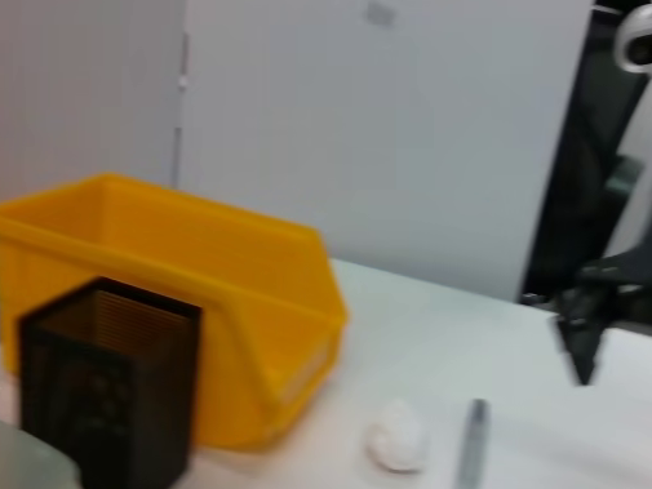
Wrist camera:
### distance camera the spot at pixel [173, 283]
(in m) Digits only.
0.459

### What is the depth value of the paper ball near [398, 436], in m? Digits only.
0.509

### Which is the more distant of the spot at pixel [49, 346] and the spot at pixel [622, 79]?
spot at pixel [622, 79]

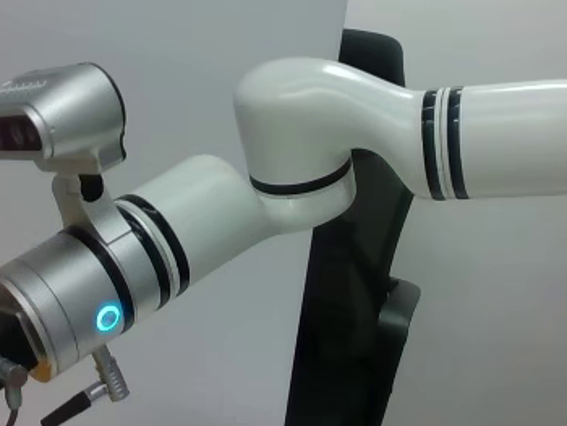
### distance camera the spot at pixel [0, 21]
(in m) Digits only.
0.798

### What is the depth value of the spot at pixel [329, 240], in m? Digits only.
2.274

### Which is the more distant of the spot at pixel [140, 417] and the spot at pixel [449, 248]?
spot at pixel [449, 248]

